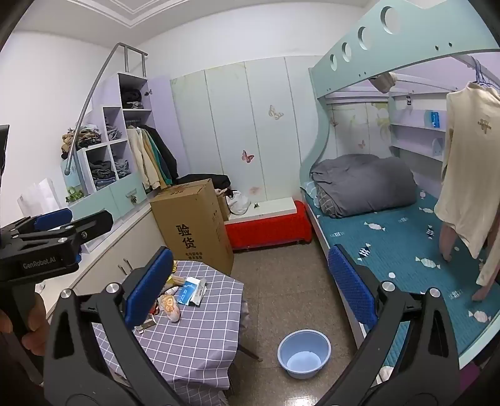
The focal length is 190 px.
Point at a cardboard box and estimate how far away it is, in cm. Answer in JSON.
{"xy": [222, 203], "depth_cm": 174.7}
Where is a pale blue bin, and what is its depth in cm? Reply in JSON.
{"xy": [304, 351], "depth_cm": 76.6}
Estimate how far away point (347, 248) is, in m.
1.00
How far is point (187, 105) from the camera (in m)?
1.73
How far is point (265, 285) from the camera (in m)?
1.40
